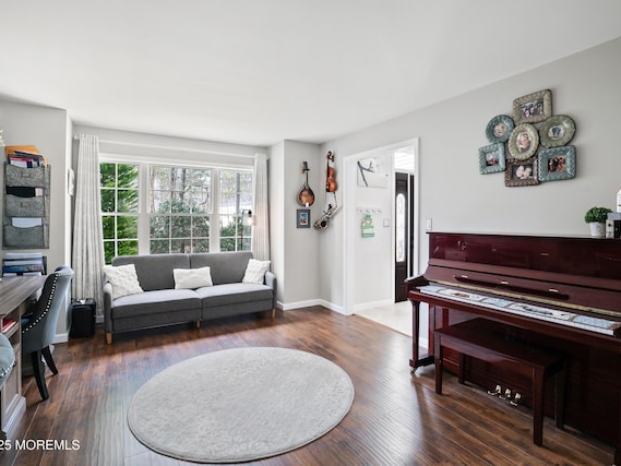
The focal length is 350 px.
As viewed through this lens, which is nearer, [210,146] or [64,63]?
[64,63]

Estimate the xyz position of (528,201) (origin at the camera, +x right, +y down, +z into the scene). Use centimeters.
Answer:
(179, -26, 282)

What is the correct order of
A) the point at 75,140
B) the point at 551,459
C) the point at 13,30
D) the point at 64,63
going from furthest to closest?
the point at 75,140, the point at 64,63, the point at 13,30, the point at 551,459

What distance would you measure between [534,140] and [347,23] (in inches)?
68.5

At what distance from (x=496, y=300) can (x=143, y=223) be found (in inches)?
180

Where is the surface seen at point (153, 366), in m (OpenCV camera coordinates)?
(-1.49, 1.26, 3.38)

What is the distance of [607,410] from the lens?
210 centimetres

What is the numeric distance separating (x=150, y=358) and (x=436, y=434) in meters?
2.76

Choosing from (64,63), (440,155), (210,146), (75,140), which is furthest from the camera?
(210,146)

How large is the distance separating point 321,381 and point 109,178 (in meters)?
4.01

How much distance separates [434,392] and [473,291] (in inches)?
34.1

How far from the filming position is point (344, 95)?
137 inches

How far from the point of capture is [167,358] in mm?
3569

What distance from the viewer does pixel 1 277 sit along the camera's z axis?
139 inches

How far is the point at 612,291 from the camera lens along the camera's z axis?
2.05m

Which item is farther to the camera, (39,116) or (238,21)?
(39,116)

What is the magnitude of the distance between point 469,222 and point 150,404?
3.11 meters

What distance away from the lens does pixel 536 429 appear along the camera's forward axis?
6.94ft

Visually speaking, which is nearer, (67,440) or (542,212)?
(67,440)

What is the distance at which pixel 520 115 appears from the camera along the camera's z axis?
2872 millimetres

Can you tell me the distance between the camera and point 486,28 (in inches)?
88.0

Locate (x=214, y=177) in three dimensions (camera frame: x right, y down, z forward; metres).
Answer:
(-1.50, -0.88, 5.57)

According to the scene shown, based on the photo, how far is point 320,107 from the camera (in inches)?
151
